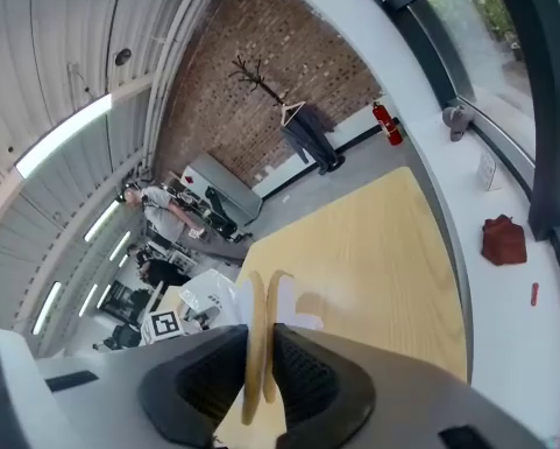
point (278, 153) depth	271.6 cm
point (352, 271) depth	30.7 cm
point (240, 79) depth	168.3 cm
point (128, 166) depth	295.2 cm
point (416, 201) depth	29.2 cm
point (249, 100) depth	216.8 cm
